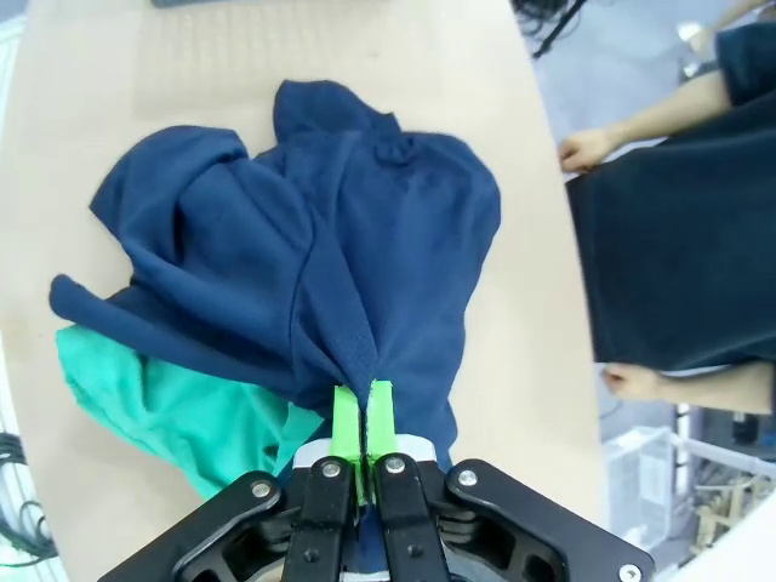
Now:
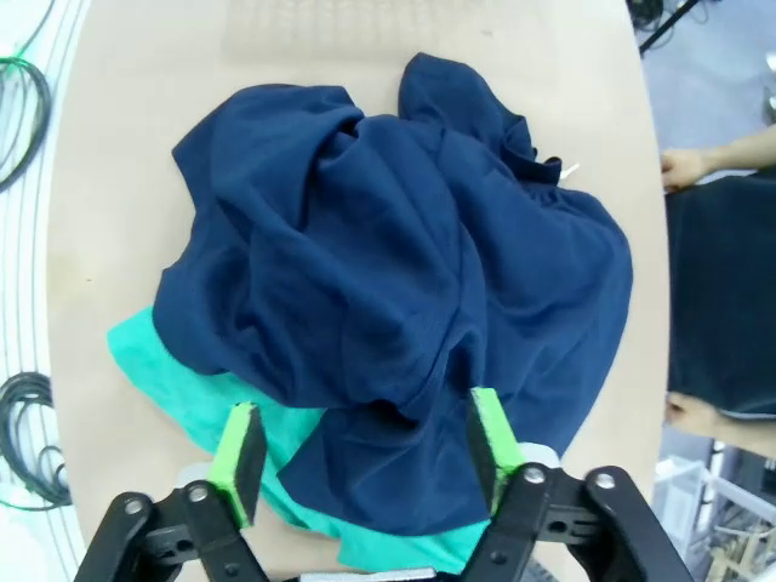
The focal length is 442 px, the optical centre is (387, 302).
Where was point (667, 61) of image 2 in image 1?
[576, 47]
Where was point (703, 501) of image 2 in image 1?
[677, 464]
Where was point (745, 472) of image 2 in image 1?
[714, 429]
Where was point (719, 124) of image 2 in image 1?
[635, 100]
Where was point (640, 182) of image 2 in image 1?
[536, 171]
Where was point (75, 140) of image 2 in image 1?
[12, 207]
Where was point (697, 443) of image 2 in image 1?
[661, 409]
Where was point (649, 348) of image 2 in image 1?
[567, 324]
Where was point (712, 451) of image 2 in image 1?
[677, 415]
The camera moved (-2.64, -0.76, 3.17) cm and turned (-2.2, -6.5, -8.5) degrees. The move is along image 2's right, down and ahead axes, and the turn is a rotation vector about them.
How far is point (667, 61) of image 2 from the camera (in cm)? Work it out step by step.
In image 1: (576, 47)
Lens distortion: too large to triangulate
Depth by eye ~ 135.5 cm
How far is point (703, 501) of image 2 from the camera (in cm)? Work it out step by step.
In image 1: (677, 464)
Lens distortion: too large to triangulate
Depth by eye ~ 142.2 cm
